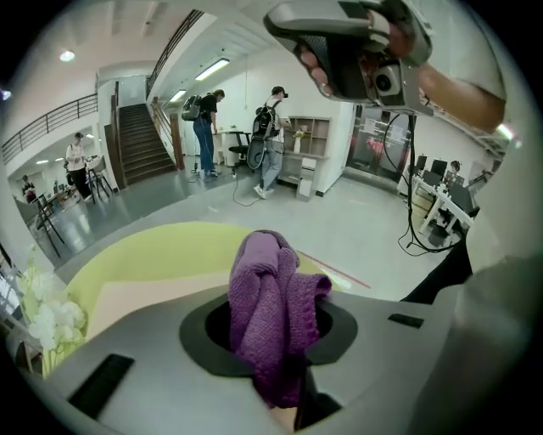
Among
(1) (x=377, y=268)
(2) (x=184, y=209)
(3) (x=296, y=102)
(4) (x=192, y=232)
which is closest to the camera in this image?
(4) (x=192, y=232)

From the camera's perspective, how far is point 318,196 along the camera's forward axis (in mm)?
2226

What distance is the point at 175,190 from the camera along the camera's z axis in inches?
60.63

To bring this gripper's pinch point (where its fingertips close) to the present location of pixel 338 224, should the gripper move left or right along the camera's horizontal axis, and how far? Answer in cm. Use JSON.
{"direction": "right", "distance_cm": 90.8}

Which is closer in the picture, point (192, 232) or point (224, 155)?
point (192, 232)

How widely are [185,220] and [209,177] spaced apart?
944 mm

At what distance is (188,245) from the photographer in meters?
0.235

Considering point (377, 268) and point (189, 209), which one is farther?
point (189, 209)

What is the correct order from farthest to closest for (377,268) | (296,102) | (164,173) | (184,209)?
(164,173), (296,102), (184,209), (377,268)

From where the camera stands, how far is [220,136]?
2588 mm

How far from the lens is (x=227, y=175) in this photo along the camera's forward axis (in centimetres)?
211.1

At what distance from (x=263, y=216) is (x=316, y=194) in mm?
1208

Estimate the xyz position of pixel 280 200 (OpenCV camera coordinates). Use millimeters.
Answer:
(181, -268, 1984)

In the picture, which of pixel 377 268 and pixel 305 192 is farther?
pixel 305 192

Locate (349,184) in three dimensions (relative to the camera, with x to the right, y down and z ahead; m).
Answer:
(2.182, -0.894, 3.041)

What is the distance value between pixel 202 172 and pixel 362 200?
10.674 ft

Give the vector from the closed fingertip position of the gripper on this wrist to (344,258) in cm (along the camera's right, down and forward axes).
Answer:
(74.8, 35.2, 101.9)

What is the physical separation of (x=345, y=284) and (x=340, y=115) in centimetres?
228.4

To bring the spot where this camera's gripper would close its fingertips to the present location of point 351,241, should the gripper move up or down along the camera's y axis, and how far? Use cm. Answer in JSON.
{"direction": "down", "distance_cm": 22.2}

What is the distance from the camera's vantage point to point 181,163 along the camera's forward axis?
2523 mm

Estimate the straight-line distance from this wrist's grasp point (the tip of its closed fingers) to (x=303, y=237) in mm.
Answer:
1307

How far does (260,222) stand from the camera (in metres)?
1.526

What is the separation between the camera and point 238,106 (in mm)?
2301

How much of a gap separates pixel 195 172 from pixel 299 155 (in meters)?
1.911

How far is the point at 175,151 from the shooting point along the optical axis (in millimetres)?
2317

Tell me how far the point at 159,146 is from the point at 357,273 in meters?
4.642

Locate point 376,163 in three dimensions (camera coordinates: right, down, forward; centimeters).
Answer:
(349.4, -177.3, 324.3)
